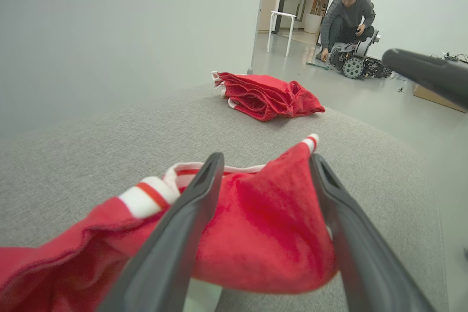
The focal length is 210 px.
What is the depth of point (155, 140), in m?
0.255
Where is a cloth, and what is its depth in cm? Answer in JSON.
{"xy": [262, 96], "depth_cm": 32.5}
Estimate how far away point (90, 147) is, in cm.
22.6
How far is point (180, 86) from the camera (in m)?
0.744
